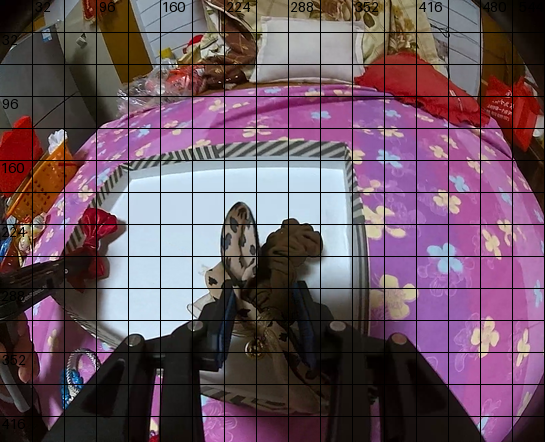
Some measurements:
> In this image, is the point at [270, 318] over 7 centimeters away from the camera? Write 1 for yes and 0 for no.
1
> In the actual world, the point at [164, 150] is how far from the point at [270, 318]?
~32.5 centimeters
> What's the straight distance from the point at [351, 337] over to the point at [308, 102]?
~40.0 centimeters
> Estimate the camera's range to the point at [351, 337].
~6.6 centimeters
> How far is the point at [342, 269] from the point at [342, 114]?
~29.6 centimeters
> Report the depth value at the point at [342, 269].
~15.0 centimeters
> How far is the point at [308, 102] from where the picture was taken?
~33.8 centimeters
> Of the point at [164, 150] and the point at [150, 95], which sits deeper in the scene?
the point at [150, 95]
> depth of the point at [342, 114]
~30.7 centimeters
